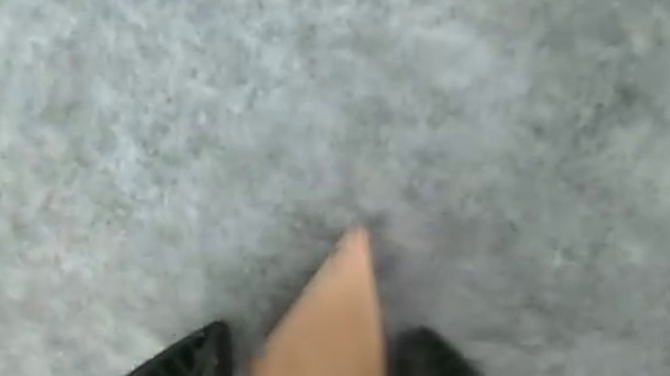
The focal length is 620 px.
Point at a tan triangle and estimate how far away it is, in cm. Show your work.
Pixel: (321, 365)
Endpoints: (252, 364), (384, 348)
Size in pixels = √((384 − 252)² + (364 − 348)²) = 133 px
Actual size ≈ 2.9 cm
Depth = focal length × actual size ÷ size in pixels = 620 × 2.9 ÷ 133 = 13.5 cm
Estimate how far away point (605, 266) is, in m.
0.141
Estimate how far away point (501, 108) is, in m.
0.135
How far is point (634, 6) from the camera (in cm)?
13.1
